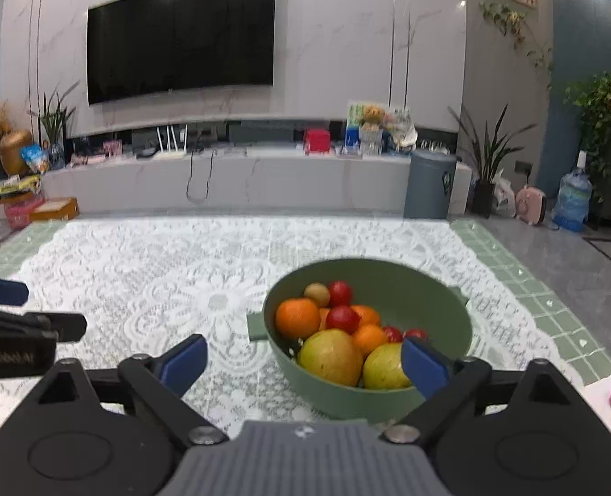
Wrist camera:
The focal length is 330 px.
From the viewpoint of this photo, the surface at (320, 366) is 0.27 meters away.
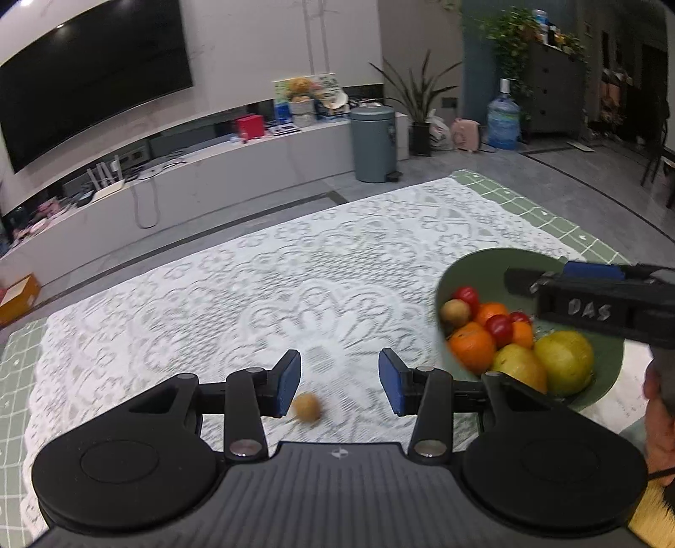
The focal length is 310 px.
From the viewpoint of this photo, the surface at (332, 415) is 0.27 meters away.
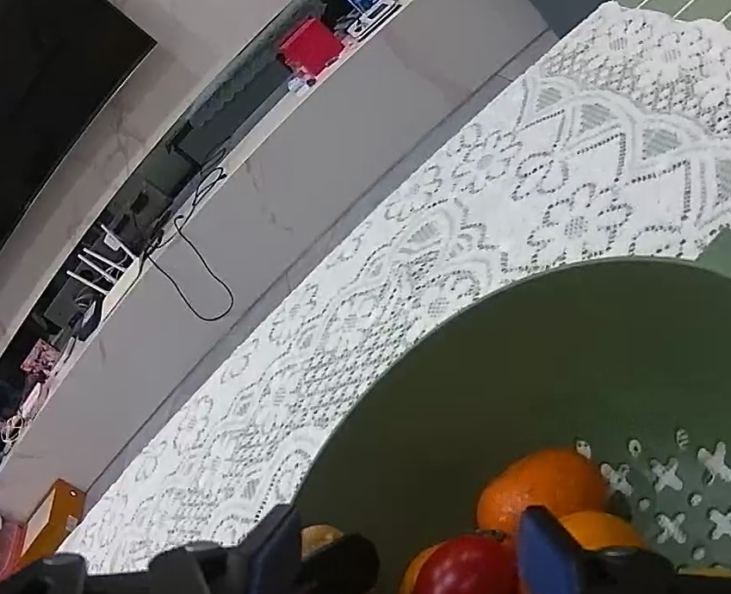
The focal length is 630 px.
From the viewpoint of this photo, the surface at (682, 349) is 0.18 meters away.
